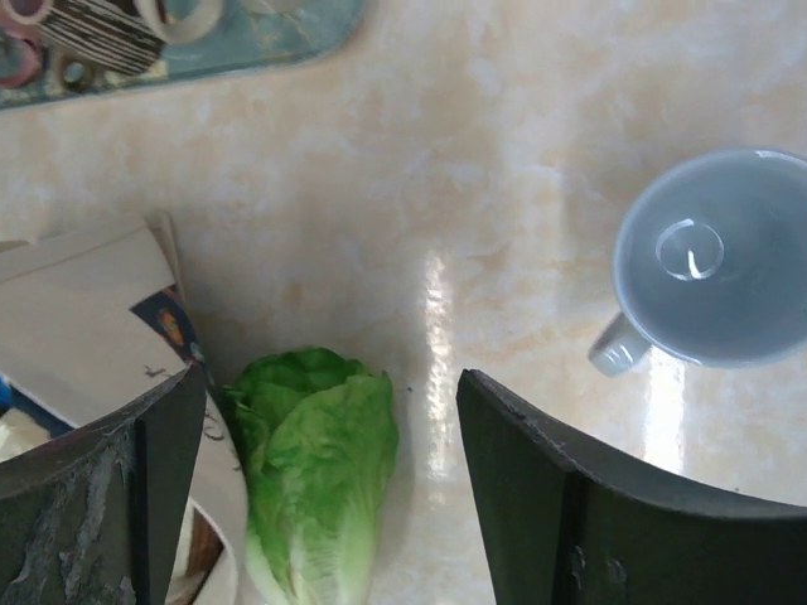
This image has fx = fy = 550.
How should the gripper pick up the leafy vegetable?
Grip it gently so the leaves aren't crushed.
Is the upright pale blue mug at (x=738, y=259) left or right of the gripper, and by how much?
198 mm to the right
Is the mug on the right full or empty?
It looks empty.
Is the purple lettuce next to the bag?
The lettuce by the bag is green, not purple.
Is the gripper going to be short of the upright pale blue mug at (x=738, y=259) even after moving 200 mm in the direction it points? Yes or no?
No
